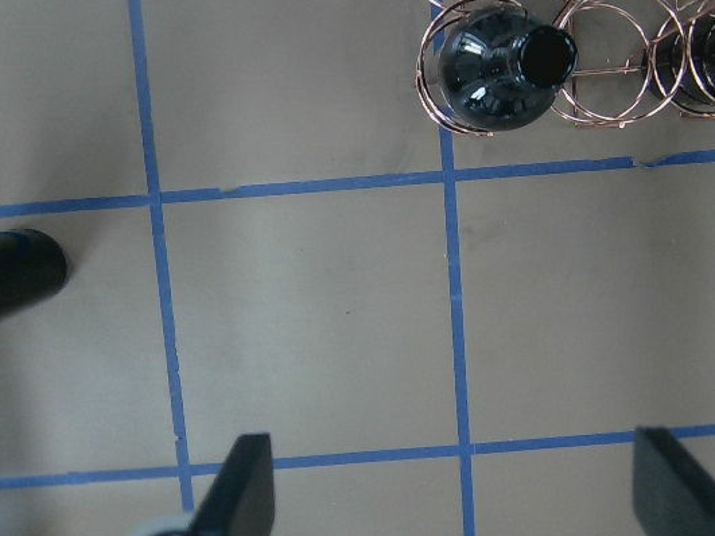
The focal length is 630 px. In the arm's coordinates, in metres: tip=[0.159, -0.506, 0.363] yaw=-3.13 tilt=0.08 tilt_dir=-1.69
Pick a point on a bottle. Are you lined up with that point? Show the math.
Bottle: at (527, 65)
Where the gripper would land: (414, 271)
Offset right in the image ≈ 0.043 m
Offset up in the image ≈ 0.117 m
Image right, in the arm's axes = (cos(yaw), sin(yaw)) = (cos(-3.13), sin(-3.13)) = (-1.000, -0.012)
Image up, in the arm's axes = (-sin(yaw), cos(yaw)) = (0.012, -1.000)
Move = offset right × image right + offset up × image up = 0.043 × (-1.000, -0.012) + 0.117 × (0.012, -1.000) = (-0.042, -0.118) m
Target = tip + move = (0.159, -0.506) + (-0.042, -0.118) = (0.117, -0.624) m
Distance to move = √((-0.042)² + (-0.118)²) = 0.125 m
Lined up (within 0.02 m)? 0.125 ≥ 0.02, so no
